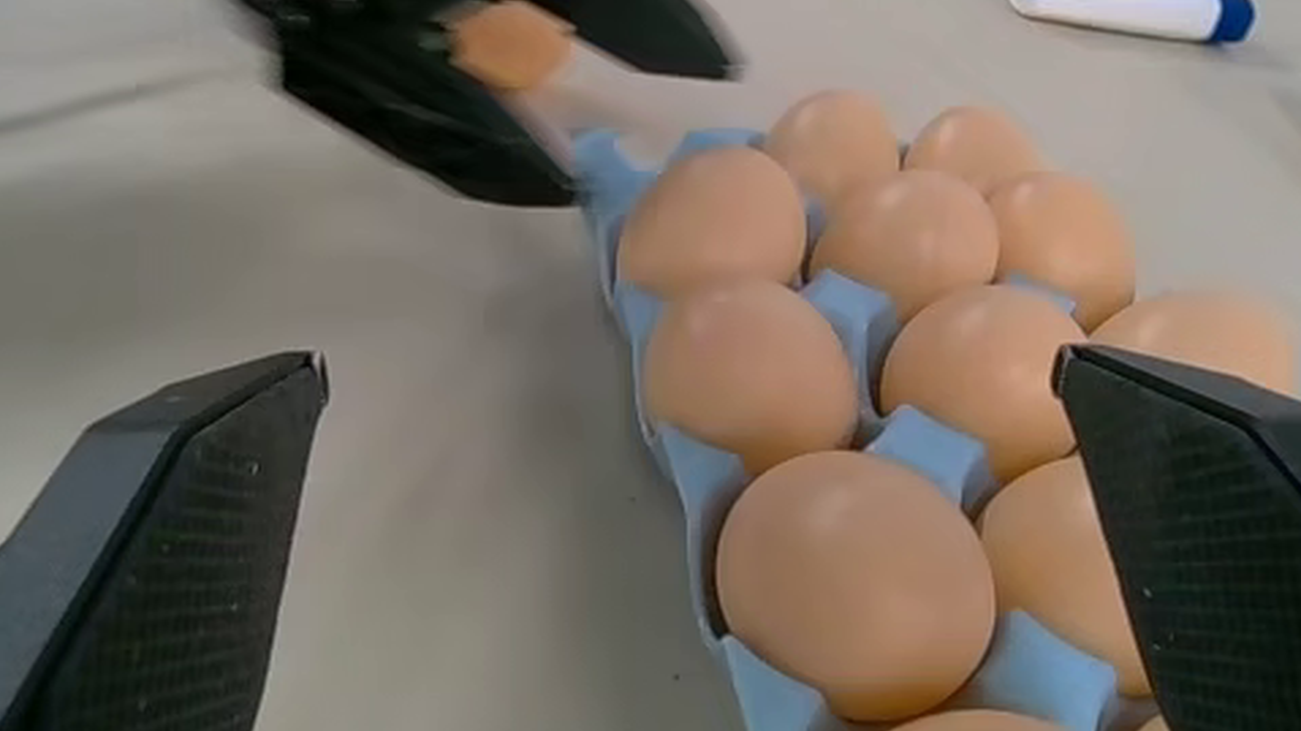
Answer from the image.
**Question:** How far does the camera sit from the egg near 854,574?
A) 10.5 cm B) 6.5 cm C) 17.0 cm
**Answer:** C

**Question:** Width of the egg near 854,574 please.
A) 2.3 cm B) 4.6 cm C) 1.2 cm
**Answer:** B

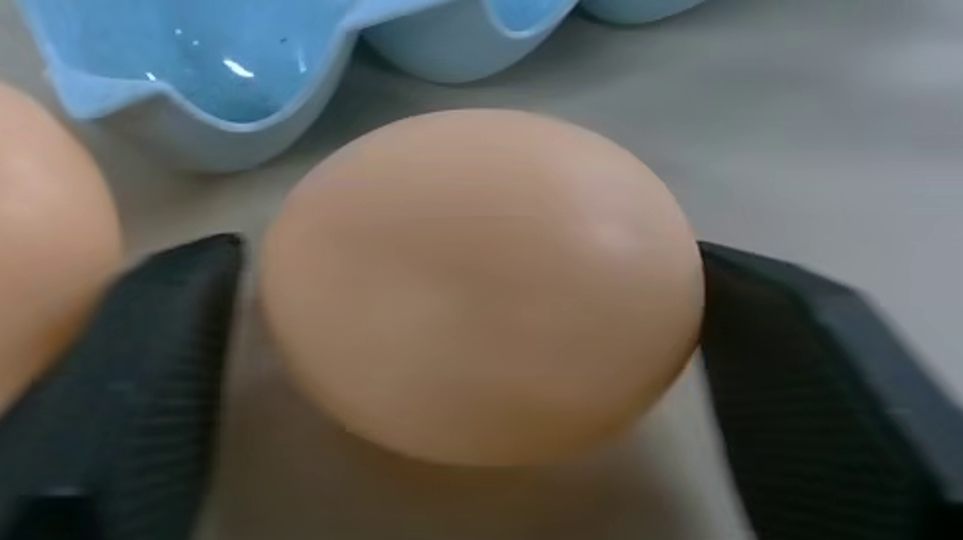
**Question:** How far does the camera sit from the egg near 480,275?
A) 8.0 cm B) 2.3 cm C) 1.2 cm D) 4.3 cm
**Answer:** A

